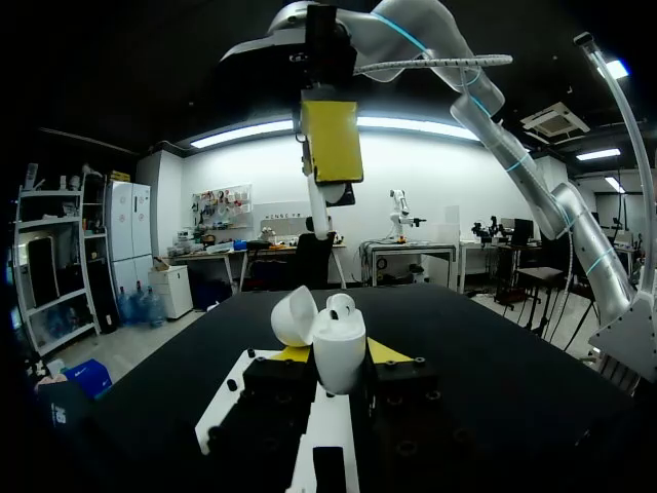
Query: need distance the spot at pixel x=382, y=149 to the spot at pixel x=450, y=257
Report lengths in cm.
Result: 189 centimeters
Query: Distance of the spot at pixel x=370, y=97 from the lens? Report lengths in cm.
Result: 238 centimeters
Query: Quick one: depth of the spot at pixel x=231, y=233? Report lengths in cm.
Result: 299 centimeters
Query: please estimate depth for the spot at pixel x=434, y=236
Report lengths in cm.
Result: 298 centimeters
Query: Tell me if the spot at pixel x=450, y=257 is beyond 400 centimeters from the camera.
Result: No
Query: Judge whether the spot at pixel x=382, y=149 lies more than 140 centimeters away from the camera.
Result: Yes
